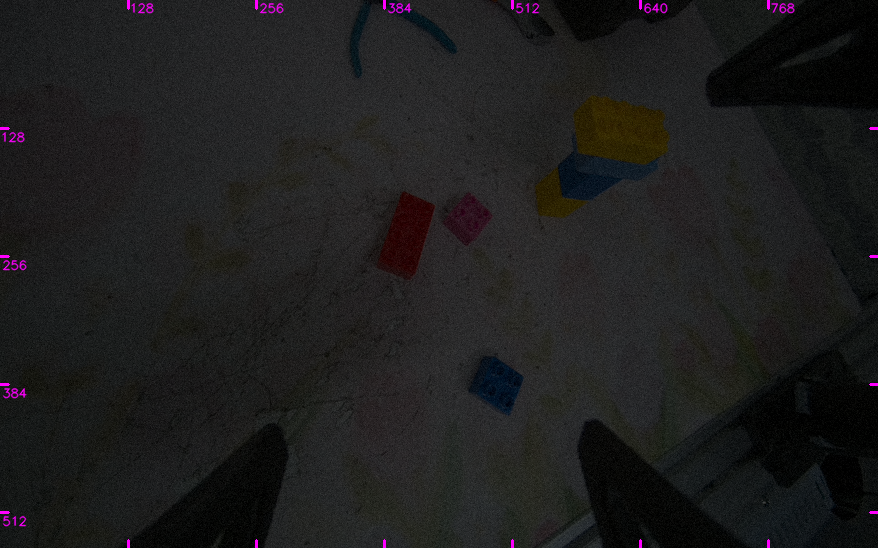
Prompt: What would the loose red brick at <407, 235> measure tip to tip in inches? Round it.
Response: About 3 inches

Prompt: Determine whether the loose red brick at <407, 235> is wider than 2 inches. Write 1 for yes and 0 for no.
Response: 0

